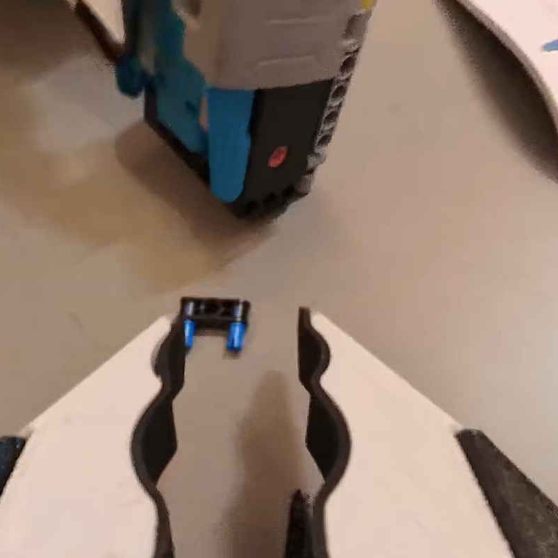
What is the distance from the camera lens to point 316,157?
7.48 inches

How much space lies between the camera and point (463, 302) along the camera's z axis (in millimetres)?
178

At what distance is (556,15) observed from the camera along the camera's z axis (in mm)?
208

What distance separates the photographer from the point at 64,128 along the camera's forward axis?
23.2 cm

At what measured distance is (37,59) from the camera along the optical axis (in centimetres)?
25.2

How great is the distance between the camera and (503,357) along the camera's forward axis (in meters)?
0.168

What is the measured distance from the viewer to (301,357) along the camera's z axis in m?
0.135

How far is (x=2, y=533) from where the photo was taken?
69 millimetres
